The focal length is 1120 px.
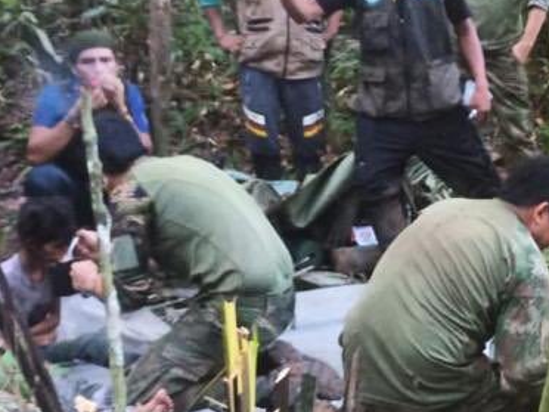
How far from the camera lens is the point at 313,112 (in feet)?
19.4

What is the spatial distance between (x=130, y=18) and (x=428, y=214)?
4.52 metres

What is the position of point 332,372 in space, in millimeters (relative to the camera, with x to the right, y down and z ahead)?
(220, 620, 4200)

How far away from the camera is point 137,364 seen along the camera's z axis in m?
4.06

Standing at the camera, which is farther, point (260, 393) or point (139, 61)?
point (139, 61)

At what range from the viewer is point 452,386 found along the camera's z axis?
11.4ft

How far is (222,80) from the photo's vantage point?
7.74m

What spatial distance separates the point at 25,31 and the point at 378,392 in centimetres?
464

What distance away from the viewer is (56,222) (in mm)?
4148

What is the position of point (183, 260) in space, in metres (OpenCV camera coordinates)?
(-0.32, 0.19, 4.07)

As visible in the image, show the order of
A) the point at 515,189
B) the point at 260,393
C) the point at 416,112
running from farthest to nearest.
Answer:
the point at 416,112 > the point at 260,393 > the point at 515,189

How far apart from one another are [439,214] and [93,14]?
13.4 feet

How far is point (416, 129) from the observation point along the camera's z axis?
5082 millimetres

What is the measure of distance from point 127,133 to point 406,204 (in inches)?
73.3

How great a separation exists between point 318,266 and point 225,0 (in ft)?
10.1

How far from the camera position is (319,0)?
16.9 ft

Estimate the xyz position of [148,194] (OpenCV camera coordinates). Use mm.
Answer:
(-436, -42, 4008)

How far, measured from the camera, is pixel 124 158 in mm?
4066

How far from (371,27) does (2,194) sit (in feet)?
8.41

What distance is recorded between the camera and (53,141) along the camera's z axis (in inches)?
184

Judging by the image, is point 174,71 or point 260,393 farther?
point 174,71

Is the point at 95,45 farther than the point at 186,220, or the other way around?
the point at 95,45

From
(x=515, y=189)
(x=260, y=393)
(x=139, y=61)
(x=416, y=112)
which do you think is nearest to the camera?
(x=515, y=189)
